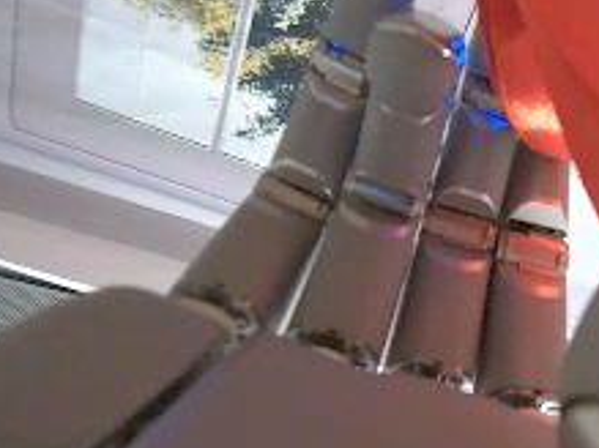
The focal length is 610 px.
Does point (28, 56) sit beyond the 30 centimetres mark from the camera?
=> yes
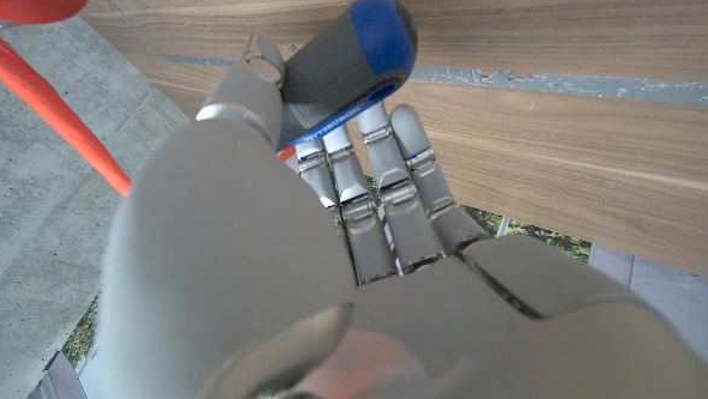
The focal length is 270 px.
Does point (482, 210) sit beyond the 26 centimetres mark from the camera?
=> yes
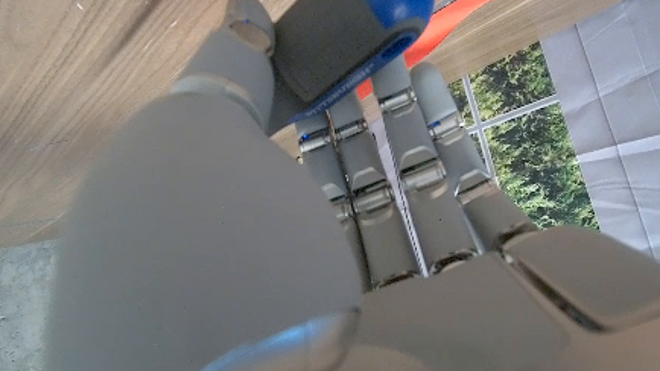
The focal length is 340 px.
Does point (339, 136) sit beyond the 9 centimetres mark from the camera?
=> yes
